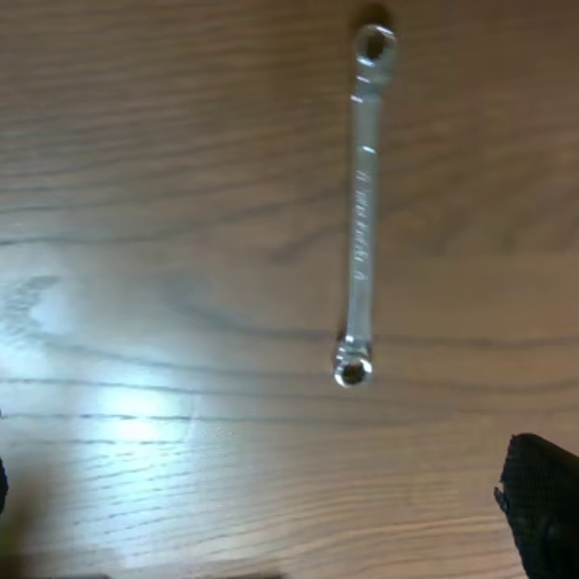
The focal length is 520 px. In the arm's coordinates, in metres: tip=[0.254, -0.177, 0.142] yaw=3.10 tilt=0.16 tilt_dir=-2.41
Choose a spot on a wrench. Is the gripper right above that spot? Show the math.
Wrench: at (375, 39)
Where the gripper would land: (210, 258)
Offset right in the image ~ 0.068 m
Offset up in the image ~ 0.093 m
Image right, in the arm's axes = (cos(yaw), sin(yaw)) = (cos(3.10), sin(3.10)) = (-0.999, 0.042)
Image up, in the arm's axes = (-sin(yaw), cos(yaw)) = (-0.042, -0.999)
Move = offset right * image right + offset up * image up = 0.068 * (-0.999, 0.042) + 0.093 * (-0.042, -0.999) = (-0.072, -0.090) m
New position = tip + move = (0.254, -0.177) + (-0.072, -0.090) = (0.182, -0.267) m
Length of the move = sqrt((-0.072)**2 + (-0.090)**2) = 0.115 m
Lined up (within 0.02 m)? 0.115 >= 0.02, so no
